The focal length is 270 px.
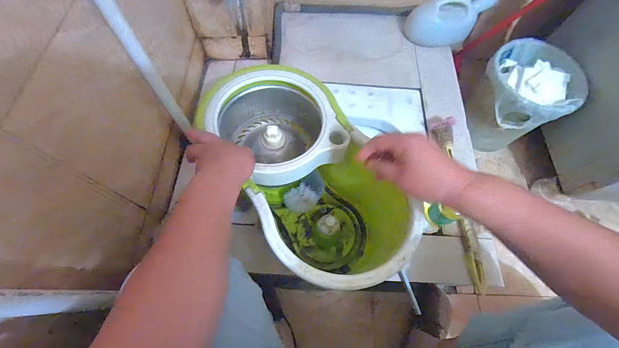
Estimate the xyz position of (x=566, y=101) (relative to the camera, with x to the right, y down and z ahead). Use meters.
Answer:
(0.697, -0.197, 0.738)

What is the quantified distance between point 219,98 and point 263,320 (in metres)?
0.370

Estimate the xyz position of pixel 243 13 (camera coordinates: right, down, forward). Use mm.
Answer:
(-173, -419, 711)

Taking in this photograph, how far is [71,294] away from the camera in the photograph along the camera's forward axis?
335 mm

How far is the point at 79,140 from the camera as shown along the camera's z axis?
383 mm

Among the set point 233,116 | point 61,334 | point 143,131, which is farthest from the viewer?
point 233,116

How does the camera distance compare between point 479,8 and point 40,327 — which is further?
point 479,8

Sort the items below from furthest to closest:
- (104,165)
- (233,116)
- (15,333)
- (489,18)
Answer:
(489,18) → (233,116) → (104,165) → (15,333)

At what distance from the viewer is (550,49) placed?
0.783m

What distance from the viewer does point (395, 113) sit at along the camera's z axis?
0.794 metres

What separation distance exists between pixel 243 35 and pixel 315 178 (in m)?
0.477

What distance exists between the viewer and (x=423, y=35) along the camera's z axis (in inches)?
34.16

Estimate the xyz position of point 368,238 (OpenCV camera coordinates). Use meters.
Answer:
(0.136, 0.149, 0.624)

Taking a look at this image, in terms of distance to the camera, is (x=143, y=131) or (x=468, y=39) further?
(x=468, y=39)

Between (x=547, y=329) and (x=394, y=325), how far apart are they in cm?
38.8

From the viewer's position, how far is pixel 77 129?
37.8 centimetres

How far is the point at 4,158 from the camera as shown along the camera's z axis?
283 mm

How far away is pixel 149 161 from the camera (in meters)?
0.538

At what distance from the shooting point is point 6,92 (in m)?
0.282

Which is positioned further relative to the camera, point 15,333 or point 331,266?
point 331,266

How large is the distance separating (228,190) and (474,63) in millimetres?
1126

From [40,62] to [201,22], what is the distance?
19.58 inches

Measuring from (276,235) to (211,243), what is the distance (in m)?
0.113
